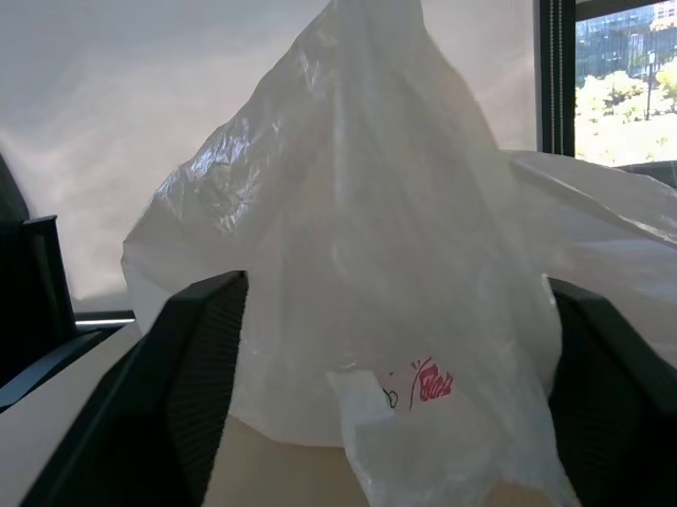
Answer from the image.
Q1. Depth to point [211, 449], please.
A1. About 0.074 m.

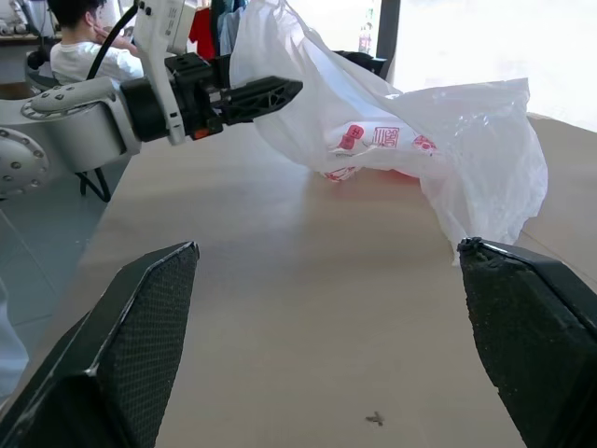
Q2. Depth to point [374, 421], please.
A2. About 0.169 m.

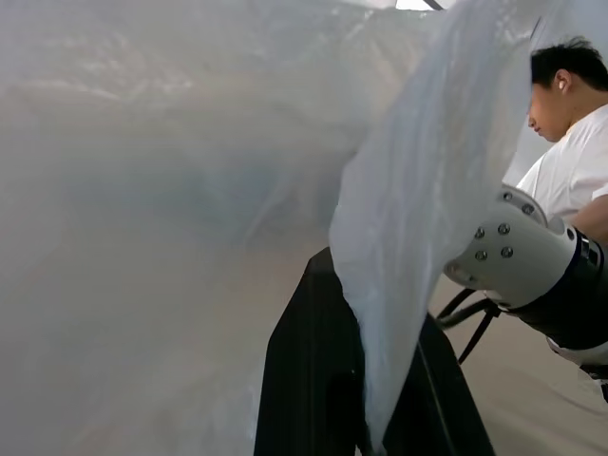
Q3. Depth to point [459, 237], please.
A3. About 0.068 m.

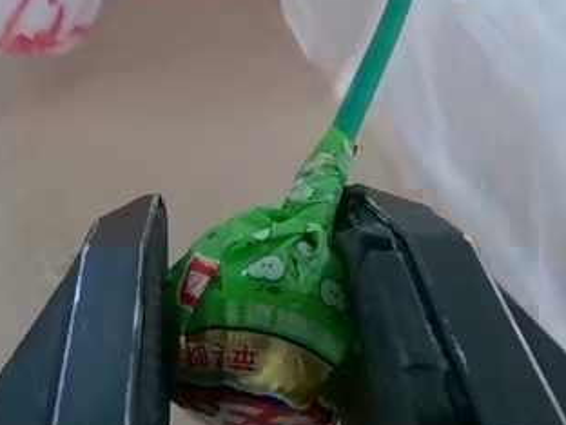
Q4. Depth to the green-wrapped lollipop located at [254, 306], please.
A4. About 0.078 m.

